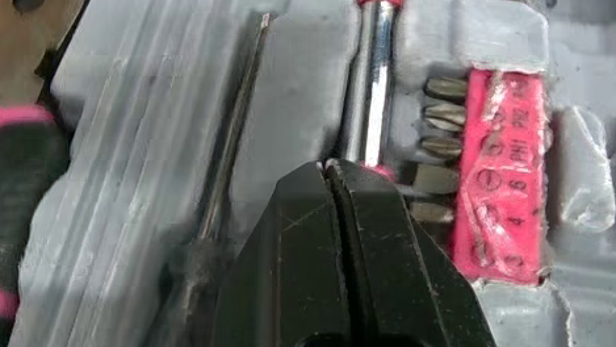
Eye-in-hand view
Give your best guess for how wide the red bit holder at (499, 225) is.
1.7cm
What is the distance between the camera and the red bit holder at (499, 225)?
10.2cm
